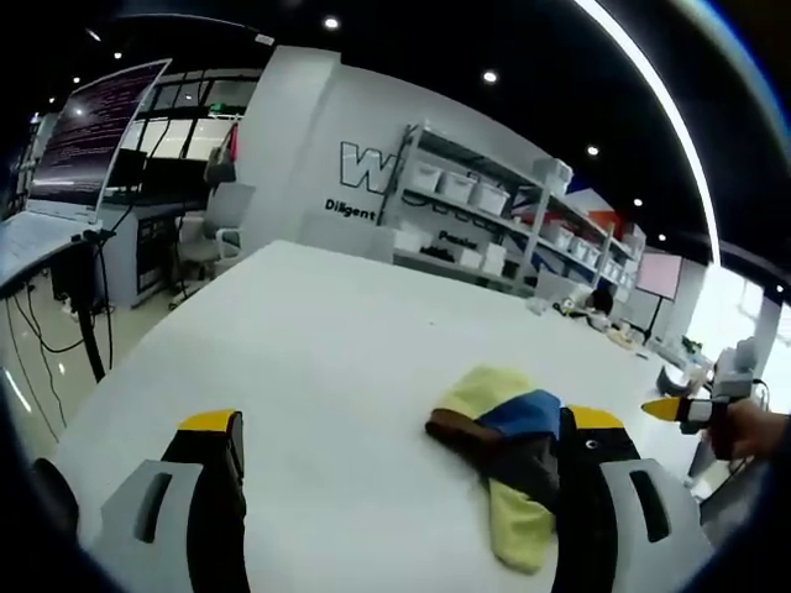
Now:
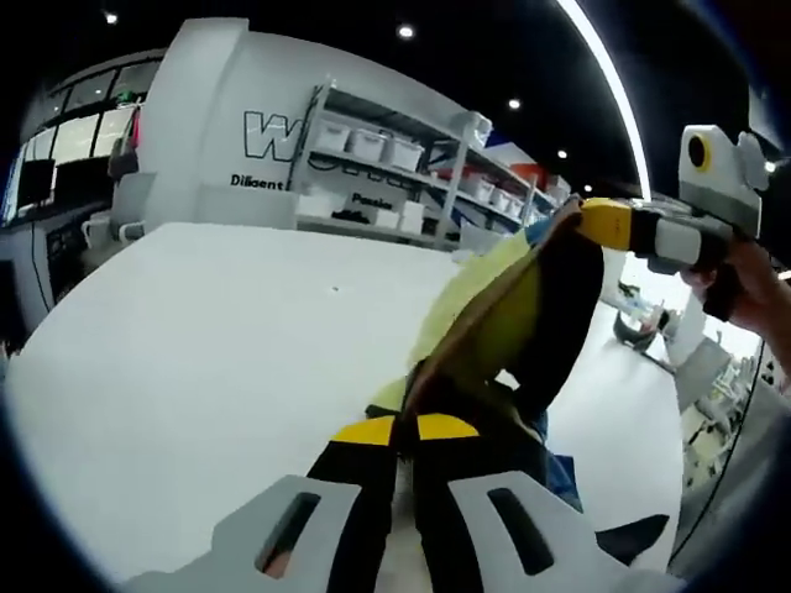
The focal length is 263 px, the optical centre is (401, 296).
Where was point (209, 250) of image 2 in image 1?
[331, 275]
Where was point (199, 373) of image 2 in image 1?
[352, 362]
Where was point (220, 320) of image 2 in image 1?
[359, 332]
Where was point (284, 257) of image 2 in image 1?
[394, 292]
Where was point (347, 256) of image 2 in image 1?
[442, 297]
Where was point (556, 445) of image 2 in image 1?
hidden
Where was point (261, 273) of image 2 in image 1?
[380, 303]
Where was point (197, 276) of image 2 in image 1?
[329, 296]
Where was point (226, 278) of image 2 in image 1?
[354, 302]
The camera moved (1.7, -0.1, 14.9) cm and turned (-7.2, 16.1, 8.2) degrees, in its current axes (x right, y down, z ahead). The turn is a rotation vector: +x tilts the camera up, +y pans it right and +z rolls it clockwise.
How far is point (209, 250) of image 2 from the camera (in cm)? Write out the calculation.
Same point in image 1: (331, 275)
Lens distortion: too large to triangulate
Depth by eye ≈ 39.4 cm
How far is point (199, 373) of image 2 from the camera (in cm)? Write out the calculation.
Same point in image 1: (352, 362)
Lens distortion: too large to triangulate
Depth by eye ≈ 15.1 cm
